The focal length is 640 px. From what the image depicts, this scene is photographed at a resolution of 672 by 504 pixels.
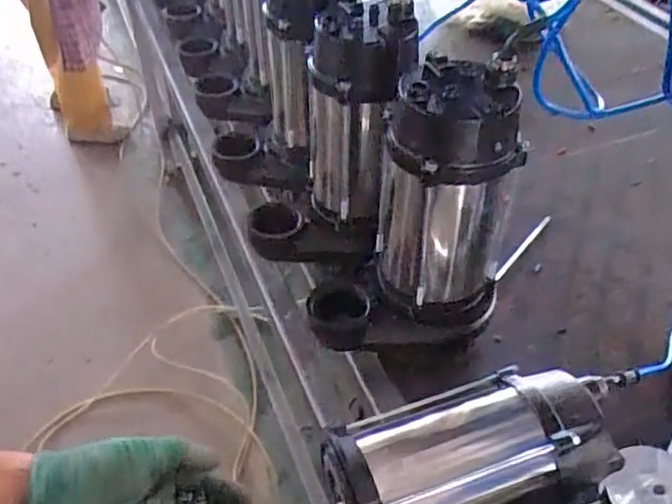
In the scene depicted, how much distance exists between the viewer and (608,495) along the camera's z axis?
0.631 meters

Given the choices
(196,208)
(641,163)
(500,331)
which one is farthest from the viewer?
(196,208)

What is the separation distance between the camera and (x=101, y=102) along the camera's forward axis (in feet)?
7.640

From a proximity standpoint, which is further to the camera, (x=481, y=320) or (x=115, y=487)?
(x=481, y=320)

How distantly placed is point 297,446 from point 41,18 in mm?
1687

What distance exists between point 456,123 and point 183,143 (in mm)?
1885

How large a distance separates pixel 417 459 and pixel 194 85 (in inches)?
34.94

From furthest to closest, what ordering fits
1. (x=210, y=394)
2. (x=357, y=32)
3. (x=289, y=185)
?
(x=210, y=394)
(x=289, y=185)
(x=357, y=32)

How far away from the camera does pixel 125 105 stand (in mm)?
2730

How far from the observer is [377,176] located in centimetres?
76.5

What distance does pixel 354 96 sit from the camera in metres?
0.690

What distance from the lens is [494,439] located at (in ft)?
1.946

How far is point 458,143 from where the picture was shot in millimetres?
569

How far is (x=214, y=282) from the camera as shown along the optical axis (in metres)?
2.089

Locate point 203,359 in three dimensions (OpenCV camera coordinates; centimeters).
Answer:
(-39.9, 32.4, 193.6)

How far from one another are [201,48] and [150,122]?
1.563 m

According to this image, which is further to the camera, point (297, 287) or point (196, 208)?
point (196, 208)

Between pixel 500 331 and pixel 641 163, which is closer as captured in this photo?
pixel 500 331

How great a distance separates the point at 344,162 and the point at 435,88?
0.685 feet

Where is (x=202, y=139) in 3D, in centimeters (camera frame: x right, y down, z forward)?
(-24.8, -20.8, 119.7)

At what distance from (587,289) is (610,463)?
1.065 feet

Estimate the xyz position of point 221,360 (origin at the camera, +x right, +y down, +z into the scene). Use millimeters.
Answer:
(-340, 321, 1905)

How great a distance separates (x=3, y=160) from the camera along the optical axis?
8.547 feet
